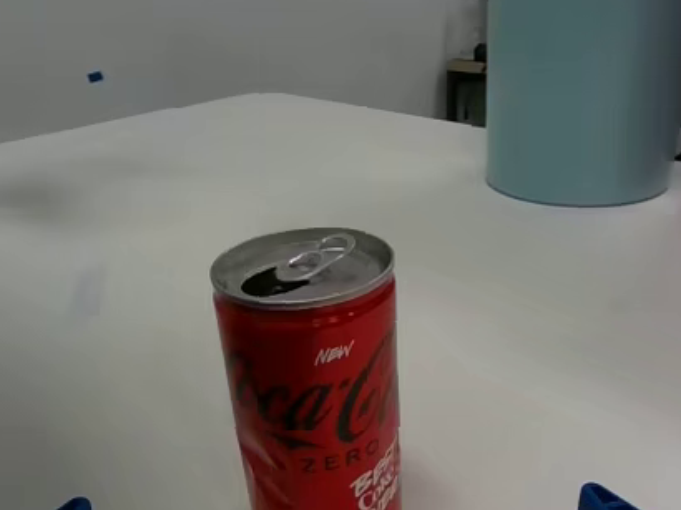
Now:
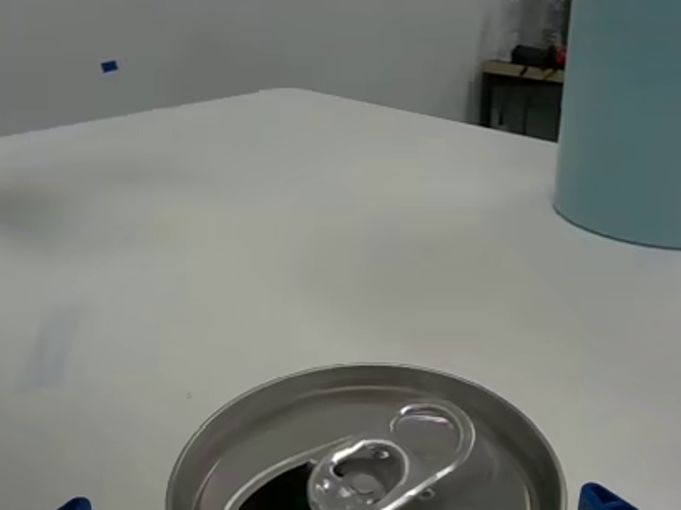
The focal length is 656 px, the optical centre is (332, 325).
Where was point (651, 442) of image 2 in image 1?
[531, 330]
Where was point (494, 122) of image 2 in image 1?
[460, 115]
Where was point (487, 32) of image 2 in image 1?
[450, 32]
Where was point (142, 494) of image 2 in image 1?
[169, 377]
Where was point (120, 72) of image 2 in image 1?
[105, 81]
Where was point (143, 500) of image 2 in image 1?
[170, 380]
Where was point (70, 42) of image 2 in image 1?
[58, 55]
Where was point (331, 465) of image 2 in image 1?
[288, 264]
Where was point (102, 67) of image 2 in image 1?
[88, 77]
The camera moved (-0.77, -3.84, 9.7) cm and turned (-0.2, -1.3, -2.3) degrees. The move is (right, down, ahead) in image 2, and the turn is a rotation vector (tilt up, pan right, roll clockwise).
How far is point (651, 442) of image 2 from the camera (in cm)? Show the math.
Same point in image 1: (531, 330)
Lens distortion: small
With the camera's turn undone = (531, 330) rotated by (0.2, 1.3, 2.3) degrees = (547, 336)
Shift in y = 336 - 442 = -106 px
Pixels from centre = 336 - 325 = 11 px
Depth = (focal length × move down - pixels from centre × move ahead) / shift = (656 × (-3.84) - 11 × 9.7) / (-106) = (-2519.04 - 106.7) / (-106) = -2625.74 / (-106) = 24.8 cm
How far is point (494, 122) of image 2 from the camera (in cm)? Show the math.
Same point in image 1: (460, 115)
Lens distortion: small
With the camera's turn undone = (460, 115) rotated by (0.2, 1.3, 2.3) degrees = (484, 117)
Shift in x = 484 - 494 = -10 px
Pixels from centre = 484 - 332 = 152 px
Depth = (focal length × move right - pixels from centre × move ahead) / shift = (656 × (-0.77) - 152 × 9.7) / (-10) = (-505.12 - 1474.4) / (-10) = -1979.52 / (-10) = 198.0 cm
